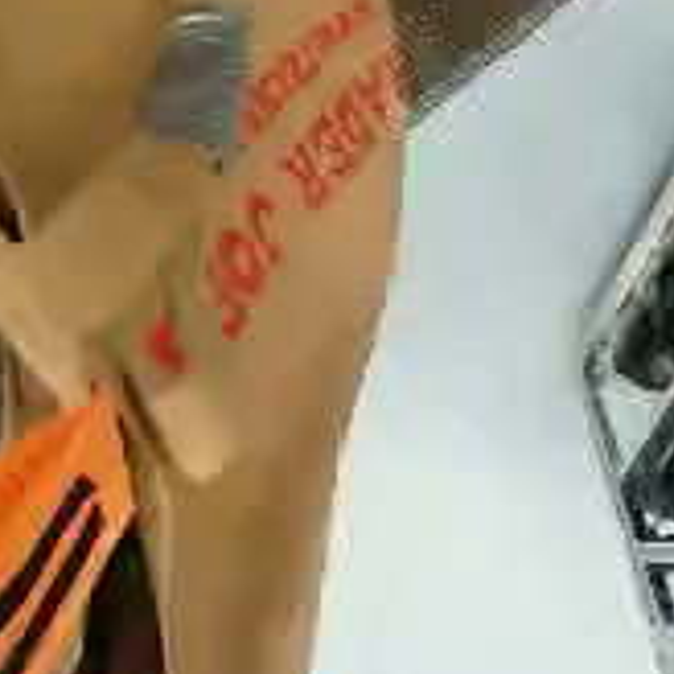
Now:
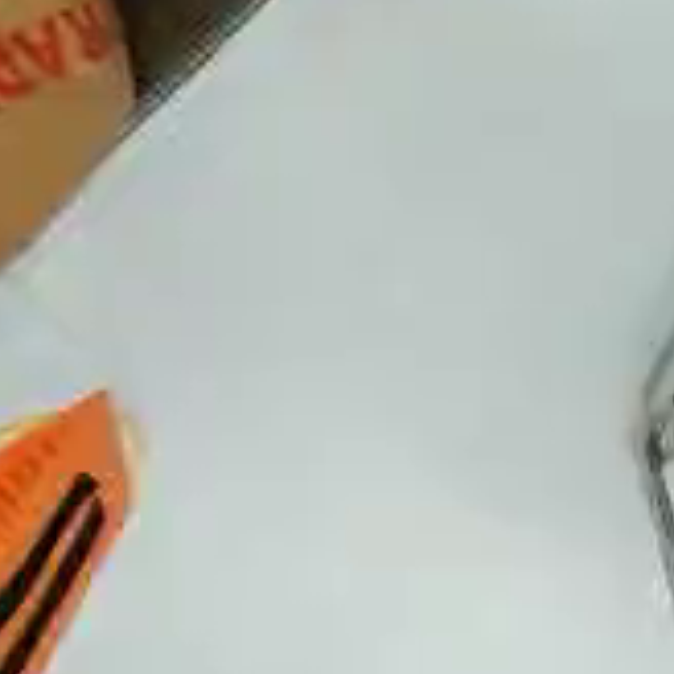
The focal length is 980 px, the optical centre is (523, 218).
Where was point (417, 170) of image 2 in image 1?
[459, 134]
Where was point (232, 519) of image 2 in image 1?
hidden
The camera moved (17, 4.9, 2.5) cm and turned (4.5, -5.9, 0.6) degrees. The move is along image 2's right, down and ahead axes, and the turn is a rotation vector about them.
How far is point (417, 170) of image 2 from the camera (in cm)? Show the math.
In image 1: (459, 134)
Lens distortion: small
Without the rotation = (459, 134) rotated by (-4.5, 5.9, -0.6) degrees = (560, 211)
Parallax in x = 560 - 417 = 143 px
Pixels from centre = 560 - 523 = 37 px
Depth = (focal length * move right - pixels from centre * move ahead) / parallax = (980 * 17 - 37 * 2.5) / 143 = (16660 - 92.5) / 143 = 16567.5 / 143 = 115.9 cm
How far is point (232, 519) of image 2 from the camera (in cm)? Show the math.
In image 1: hidden, so can't triangulate
Estimated depth: about 134.0 cm
